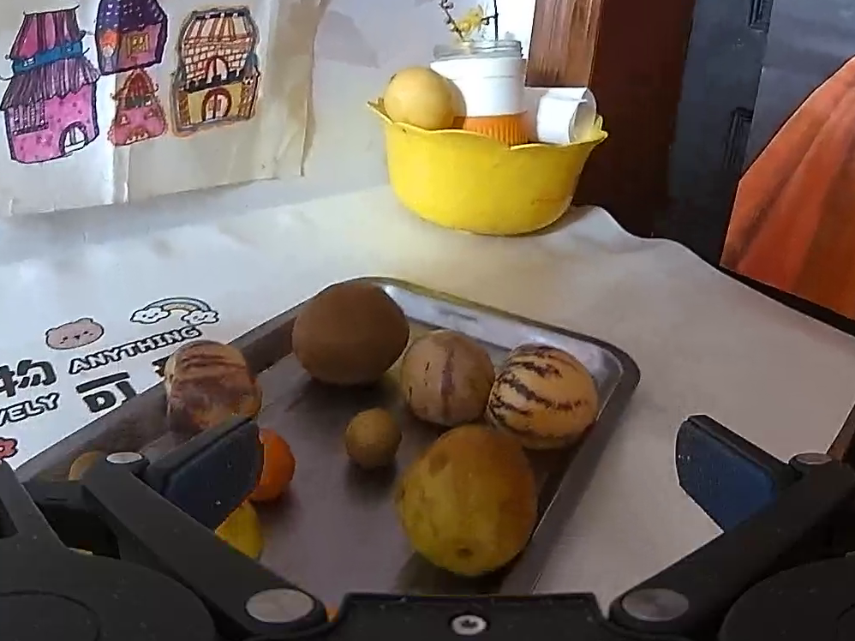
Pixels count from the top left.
**Question:** The pale fruit at [421, 99] width, in m?
**Answer:** 0.060

**Question:** Range to the yellow bowl, in m?
**Answer:** 0.519

**Question:** Say the depth of the pale fruit at [421, 99]. In m, please.
**Answer:** 0.497

**Question:** Find the real distance, not the image one, between the pale fruit at [421, 99] and the metal tray at [335, 540]. In m, please.
**Answer:** 0.353

